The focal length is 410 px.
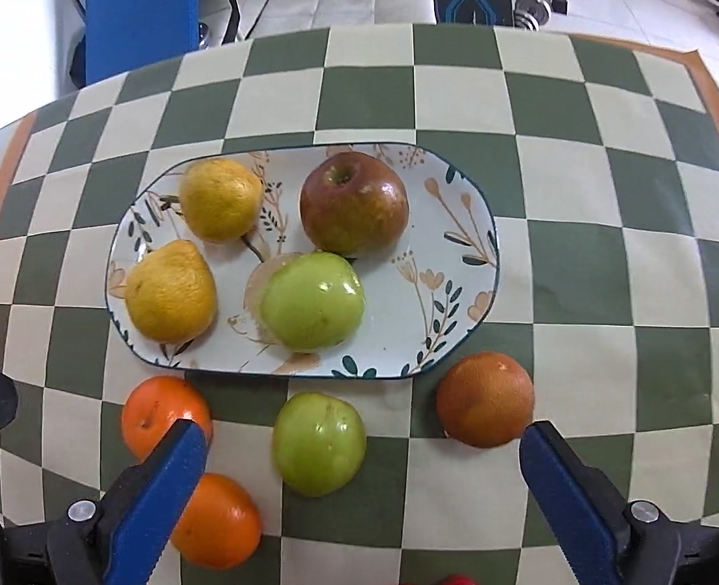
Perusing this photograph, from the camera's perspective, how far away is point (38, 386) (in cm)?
28.4

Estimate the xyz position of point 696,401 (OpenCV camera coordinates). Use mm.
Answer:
(251, 78, 221)

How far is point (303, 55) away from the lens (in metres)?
0.338

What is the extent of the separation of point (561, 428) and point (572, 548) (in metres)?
0.181

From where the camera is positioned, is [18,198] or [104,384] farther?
[18,198]

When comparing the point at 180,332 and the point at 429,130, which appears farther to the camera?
the point at 429,130

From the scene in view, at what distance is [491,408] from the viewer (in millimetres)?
195

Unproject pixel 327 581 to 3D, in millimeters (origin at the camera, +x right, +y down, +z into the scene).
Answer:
(-22, 190, 223)

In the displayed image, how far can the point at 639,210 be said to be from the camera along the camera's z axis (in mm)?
265

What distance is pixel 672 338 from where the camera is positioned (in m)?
0.237

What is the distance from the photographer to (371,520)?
0.232 m

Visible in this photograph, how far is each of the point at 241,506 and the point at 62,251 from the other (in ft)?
0.958

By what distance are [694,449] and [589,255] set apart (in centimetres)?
17.1

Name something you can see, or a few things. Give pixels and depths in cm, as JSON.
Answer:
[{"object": "red apple", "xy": [355, 204], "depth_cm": 22.0}, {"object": "green apple", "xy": [311, 300], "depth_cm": 21.2}, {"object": "oval floral plate", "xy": [465, 230], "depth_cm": 25.7}]

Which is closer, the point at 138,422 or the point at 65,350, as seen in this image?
the point at 138,422

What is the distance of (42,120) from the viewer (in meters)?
0.382

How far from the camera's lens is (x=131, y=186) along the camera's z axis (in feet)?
1.060

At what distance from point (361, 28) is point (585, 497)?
0.408m
